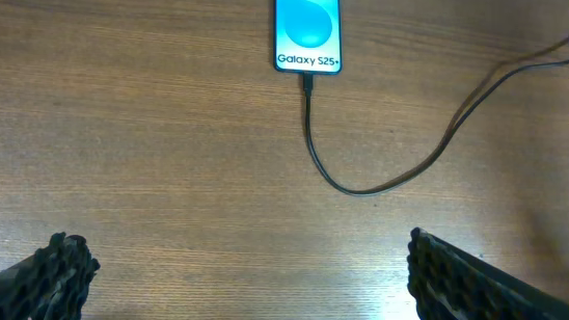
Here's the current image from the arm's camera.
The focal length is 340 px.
Input: Looking at this photo, what's the depth of the phone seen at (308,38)?
Output: Approx. 37 centimeters.
Input: My fingers vs the phone: how far apart, left to right?
Output: Right: 6 centimeters.
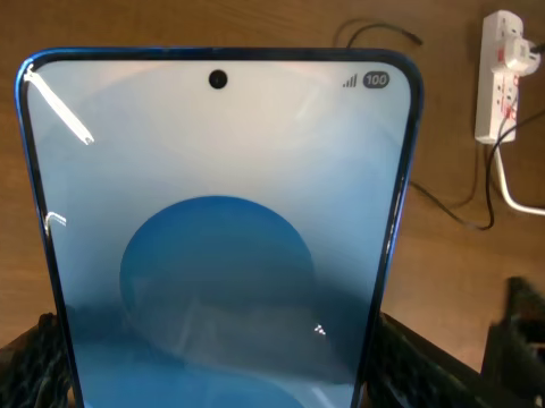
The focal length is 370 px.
Input: Looking at this photo, what's the depth of the phone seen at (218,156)?
Output: Approx. 7 centimeters.
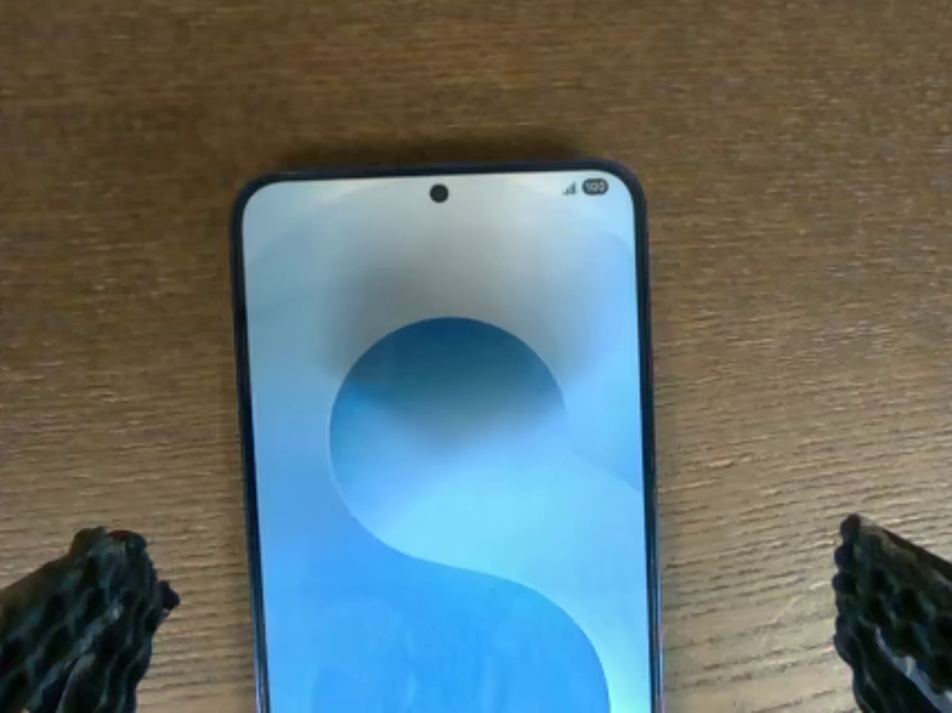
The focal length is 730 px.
Input: Looking at this photo, what's the depth of the phone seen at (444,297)?
Output: Approx. 13 centimeters.
